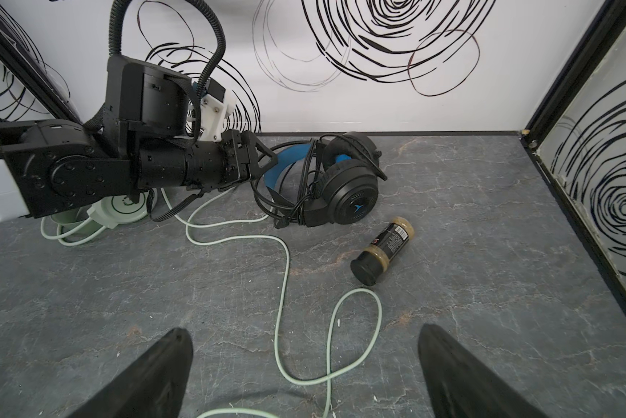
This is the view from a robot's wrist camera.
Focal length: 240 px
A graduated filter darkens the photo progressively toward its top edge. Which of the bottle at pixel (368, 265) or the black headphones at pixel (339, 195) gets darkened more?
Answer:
the black headphones
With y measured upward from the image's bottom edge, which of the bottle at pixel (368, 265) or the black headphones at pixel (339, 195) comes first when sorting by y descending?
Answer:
the black headphones
